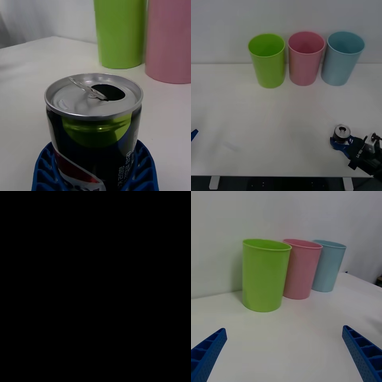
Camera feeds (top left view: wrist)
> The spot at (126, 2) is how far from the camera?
15.2 in
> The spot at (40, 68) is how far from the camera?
21.7 in
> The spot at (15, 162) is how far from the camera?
9.3 in
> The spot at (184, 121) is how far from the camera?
11.0 in
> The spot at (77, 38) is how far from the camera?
33.0 in
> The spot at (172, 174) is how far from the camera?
8.0 in
